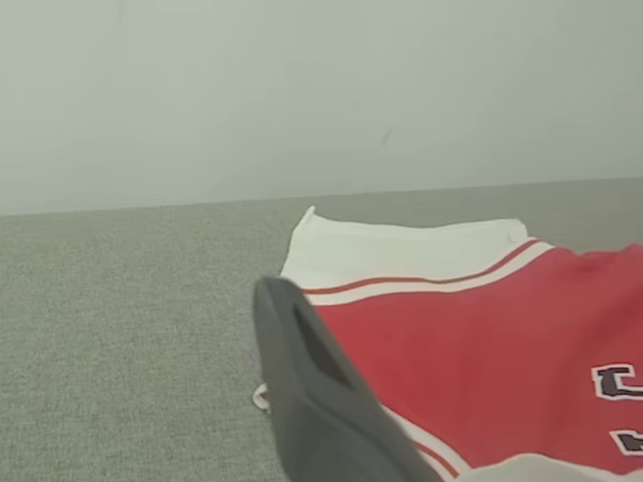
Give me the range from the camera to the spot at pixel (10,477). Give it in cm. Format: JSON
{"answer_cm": 24.0}
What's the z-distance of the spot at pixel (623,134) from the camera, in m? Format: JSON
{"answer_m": 0.809}
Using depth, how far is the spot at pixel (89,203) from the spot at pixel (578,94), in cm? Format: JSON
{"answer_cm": 50.6}
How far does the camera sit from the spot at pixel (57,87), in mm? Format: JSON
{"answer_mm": 597}
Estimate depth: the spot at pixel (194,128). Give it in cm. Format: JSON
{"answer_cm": 65.6}
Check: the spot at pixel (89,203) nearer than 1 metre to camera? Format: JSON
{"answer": true}
